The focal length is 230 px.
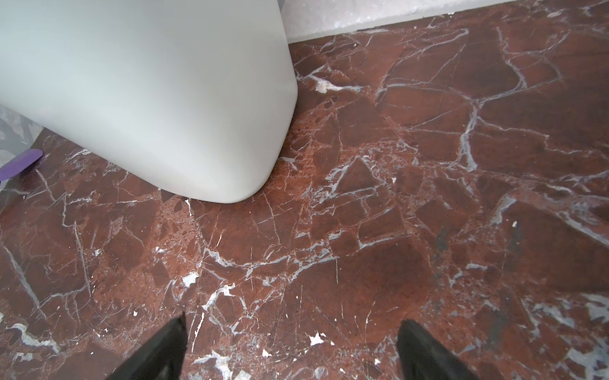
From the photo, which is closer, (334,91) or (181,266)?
(181,266)

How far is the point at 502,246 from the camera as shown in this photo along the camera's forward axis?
0.210 m

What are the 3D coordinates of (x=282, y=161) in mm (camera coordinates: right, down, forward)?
(-29, -34, 304)

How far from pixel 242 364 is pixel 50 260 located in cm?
36.0

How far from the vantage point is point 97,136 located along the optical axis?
0.502 feet

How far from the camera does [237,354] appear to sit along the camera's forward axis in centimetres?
22.2

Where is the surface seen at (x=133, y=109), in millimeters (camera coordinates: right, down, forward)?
(-106, -46, 140)

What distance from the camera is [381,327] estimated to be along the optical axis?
205 mm

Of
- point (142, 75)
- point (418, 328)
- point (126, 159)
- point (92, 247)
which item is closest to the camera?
point (418, 328)

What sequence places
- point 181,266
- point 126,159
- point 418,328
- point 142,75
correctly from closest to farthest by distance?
1. point 418,328
2. point 142,75
3. point 126,159
4. point 181,266

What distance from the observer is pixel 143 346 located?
0.071m

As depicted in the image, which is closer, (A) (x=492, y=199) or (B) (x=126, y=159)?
(B) (x=126, y=159)

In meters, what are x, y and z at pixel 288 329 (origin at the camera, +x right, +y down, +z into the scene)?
(-0.015, 0.124, 0.220)

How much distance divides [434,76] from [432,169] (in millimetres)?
122

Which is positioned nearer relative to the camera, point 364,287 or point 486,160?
point 364,287

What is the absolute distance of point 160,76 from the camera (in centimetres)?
13.7

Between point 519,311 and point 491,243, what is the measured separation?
49 millimetres

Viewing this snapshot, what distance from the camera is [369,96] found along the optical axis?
311 mm

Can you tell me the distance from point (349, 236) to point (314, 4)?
0.356 metres

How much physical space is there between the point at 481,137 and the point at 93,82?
1.048 ft

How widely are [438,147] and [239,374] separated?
0.290 metres

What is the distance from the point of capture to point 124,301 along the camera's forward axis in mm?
275

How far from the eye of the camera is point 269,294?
23.8 cm
